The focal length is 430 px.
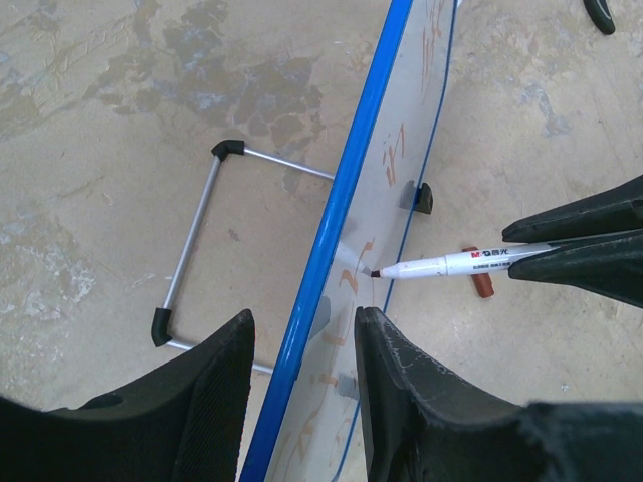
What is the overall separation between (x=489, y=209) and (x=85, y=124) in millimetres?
321

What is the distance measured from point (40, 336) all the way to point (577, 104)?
0.476 m

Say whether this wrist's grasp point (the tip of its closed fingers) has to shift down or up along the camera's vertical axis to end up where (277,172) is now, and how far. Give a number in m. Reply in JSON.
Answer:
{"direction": "up", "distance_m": 0.079}

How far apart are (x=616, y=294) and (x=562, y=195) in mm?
233

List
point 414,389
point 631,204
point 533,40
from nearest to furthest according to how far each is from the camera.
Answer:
point 414,389, point 631,204, point 533,40

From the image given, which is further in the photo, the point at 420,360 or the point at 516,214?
the point at 516,214

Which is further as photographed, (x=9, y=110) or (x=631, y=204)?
(x=9, y=110)

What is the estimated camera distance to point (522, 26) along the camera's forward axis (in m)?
0.398

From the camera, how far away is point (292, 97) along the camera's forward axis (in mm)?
348

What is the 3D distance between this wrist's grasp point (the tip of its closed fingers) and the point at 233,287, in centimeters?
17.7

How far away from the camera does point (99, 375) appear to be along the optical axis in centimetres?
29.0

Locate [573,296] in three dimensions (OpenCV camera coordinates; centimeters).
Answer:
(21.2, 4.7, 35.5)

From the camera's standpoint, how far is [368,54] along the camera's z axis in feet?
1.203

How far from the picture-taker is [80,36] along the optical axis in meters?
0.331

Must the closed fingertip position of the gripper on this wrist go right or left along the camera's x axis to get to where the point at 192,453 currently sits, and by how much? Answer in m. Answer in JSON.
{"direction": "left", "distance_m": 0.018}

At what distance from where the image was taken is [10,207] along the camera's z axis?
301 mm

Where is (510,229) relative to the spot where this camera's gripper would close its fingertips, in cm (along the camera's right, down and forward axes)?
(8.0, -3.0, 2.3)

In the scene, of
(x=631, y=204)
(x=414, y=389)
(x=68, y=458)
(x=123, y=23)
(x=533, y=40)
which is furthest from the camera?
(x=533, y=40)

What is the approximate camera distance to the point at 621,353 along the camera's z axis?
35.3 cm

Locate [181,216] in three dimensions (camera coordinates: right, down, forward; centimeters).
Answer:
(-10.2, -1.8, 31.8)

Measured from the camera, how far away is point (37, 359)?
0.286 m

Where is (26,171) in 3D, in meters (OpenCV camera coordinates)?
(-0.207, -0.049, 0.307)

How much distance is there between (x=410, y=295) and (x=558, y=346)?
0.436 feet

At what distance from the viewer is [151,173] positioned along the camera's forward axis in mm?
320

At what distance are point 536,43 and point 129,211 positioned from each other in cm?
38.6

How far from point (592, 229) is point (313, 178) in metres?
0.214

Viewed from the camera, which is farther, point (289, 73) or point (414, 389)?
point (289, 73)
